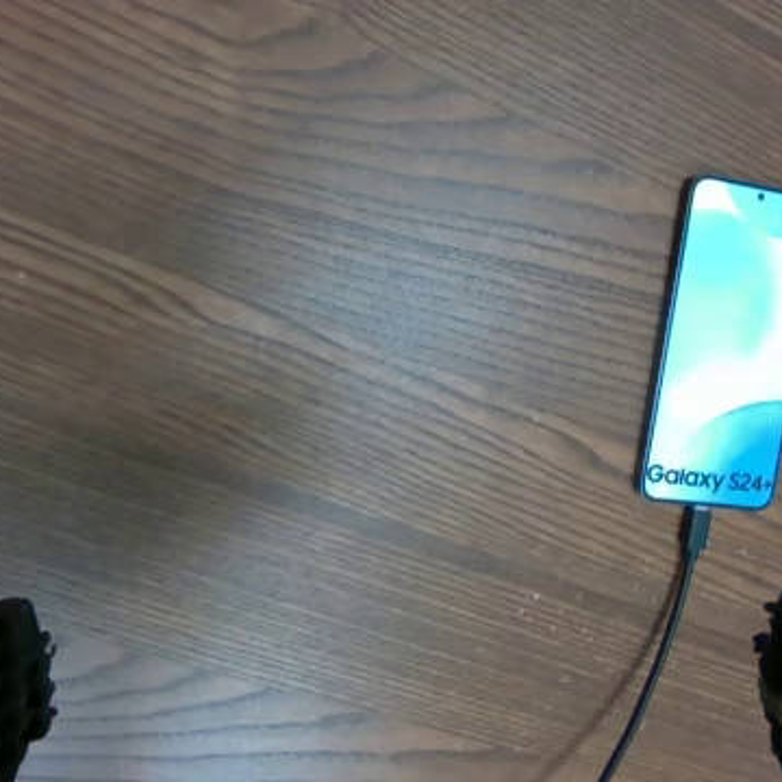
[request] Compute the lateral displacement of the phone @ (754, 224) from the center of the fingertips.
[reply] Right by 7.0in.
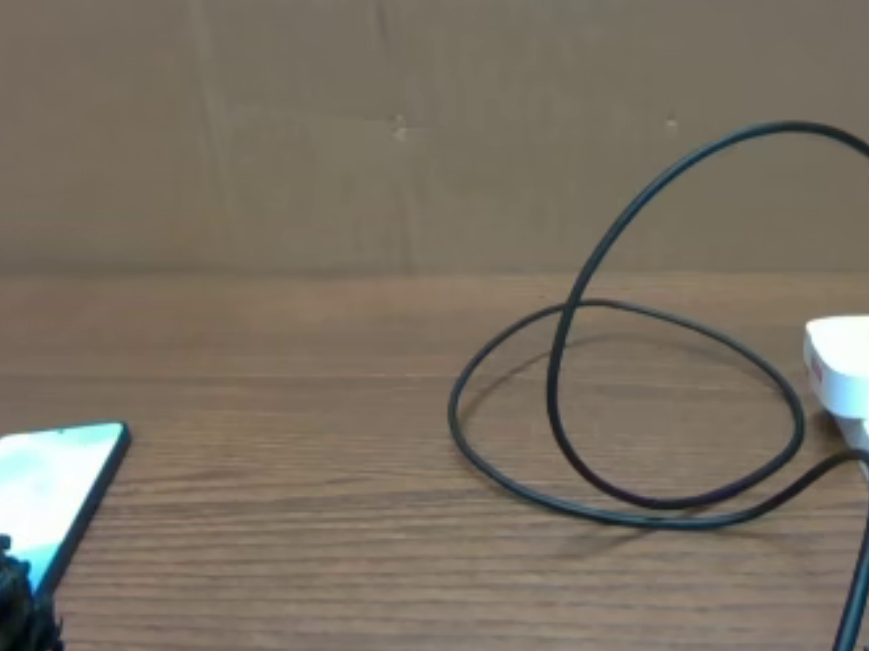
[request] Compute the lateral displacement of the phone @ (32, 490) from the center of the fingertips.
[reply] Left by 9.0in.
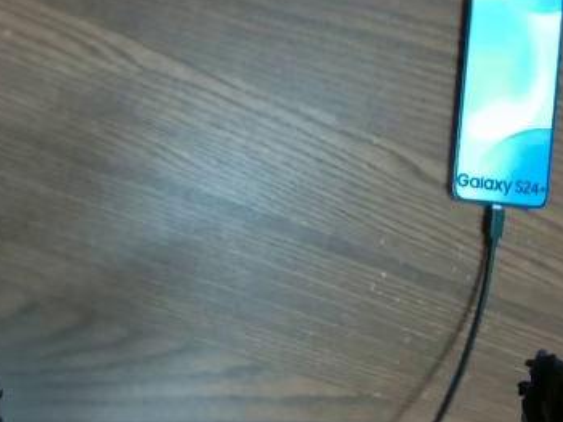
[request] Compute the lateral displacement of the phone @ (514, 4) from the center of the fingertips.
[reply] Right by 7.2in.
